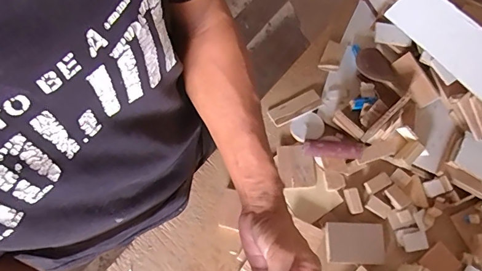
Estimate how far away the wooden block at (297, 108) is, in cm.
71.4
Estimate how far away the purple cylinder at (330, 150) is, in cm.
67.8
